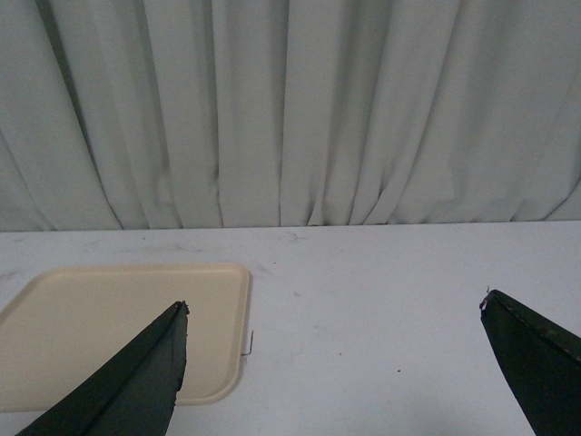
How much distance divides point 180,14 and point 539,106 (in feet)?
1.688

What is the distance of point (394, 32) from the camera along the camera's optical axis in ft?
1.484

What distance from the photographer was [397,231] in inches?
25.59

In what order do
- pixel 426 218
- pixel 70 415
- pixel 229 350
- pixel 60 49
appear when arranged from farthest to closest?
1. pixel 426 218
2. pixel 60 49
3. pixel 229 350
4. pixel 70 415

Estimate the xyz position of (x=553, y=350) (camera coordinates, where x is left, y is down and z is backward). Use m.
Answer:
(-0.052, 0.025, -0.071)

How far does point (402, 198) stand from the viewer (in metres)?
0.622

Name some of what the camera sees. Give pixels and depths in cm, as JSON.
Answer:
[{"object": "plate", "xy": [109, 318], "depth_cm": 46.6}]

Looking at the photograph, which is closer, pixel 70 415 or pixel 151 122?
pixel 70 415

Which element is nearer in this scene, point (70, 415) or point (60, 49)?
point (70, 415)

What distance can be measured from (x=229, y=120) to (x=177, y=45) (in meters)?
0.114

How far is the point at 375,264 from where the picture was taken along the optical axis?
56.5 cm

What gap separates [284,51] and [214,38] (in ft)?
0.299

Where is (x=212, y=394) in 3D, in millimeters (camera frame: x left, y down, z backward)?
(79, 175, -366)

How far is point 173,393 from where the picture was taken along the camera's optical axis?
9.3cm

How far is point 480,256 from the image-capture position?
584 millimetres

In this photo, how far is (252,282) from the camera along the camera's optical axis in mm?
531

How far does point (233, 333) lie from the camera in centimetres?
43.8

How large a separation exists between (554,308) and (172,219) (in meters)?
0.605
